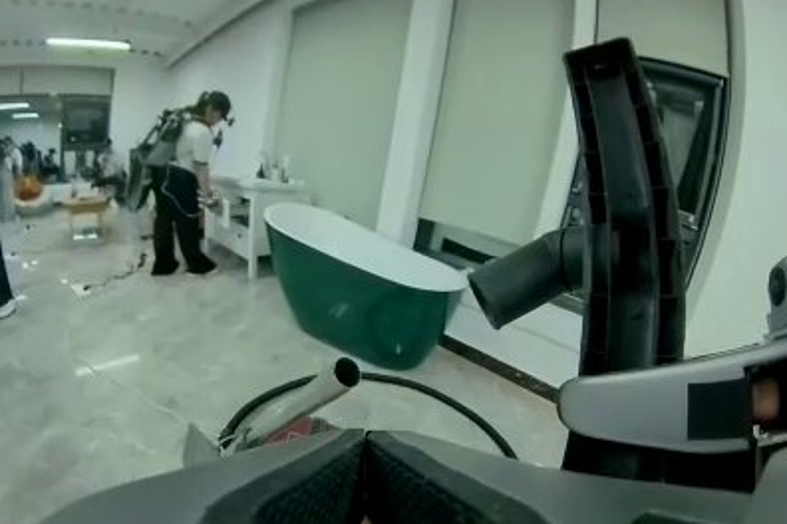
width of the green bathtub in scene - 1.02 metres
